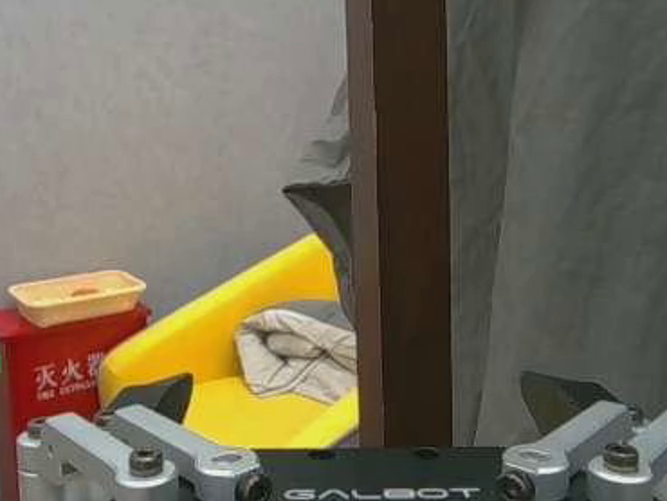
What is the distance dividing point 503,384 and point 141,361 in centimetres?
147.4

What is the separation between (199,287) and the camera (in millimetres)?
2044

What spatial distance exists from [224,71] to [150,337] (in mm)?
803

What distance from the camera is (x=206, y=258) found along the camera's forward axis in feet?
6.71

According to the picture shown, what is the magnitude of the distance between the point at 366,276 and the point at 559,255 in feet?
0.35

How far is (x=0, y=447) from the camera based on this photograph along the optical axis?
1.72m

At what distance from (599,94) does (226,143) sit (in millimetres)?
1881

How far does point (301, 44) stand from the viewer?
2.16 metres

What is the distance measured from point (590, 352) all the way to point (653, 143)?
0.227 feet

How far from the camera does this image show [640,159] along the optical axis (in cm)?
20.8

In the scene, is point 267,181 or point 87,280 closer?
point 87,280

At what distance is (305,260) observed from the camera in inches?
74.66

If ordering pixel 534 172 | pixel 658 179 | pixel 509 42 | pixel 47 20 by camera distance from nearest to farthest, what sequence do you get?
pixel 658 179 < pixel 534 172 < pixel 509 42 < pixel 47 20

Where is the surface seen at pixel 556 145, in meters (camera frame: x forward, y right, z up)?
(0.237, 0.074, 0.035)

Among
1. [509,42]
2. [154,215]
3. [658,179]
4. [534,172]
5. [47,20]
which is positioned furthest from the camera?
[154,215]

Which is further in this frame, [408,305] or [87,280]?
[87,280]

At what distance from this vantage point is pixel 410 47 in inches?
11.82

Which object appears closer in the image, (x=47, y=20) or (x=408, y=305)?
(x=408, y=305)

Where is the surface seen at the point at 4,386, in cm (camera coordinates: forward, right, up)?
(159.7, -74.2, -30.7)

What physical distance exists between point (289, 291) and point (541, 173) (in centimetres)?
162.5

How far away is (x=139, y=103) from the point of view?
1867mm

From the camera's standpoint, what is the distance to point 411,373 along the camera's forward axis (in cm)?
32.3

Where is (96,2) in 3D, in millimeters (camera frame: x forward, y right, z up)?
(1765, -601, 630)
